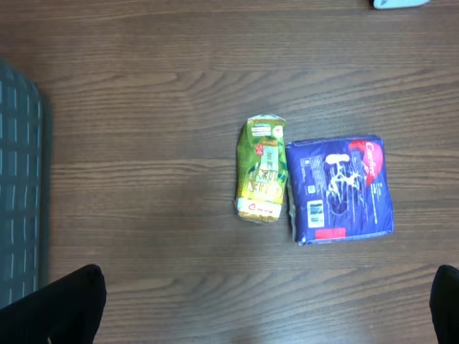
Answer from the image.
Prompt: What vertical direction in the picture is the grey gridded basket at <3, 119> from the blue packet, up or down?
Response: up

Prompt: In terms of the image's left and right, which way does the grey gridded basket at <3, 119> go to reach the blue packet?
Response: right

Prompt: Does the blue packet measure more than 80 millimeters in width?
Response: Yes

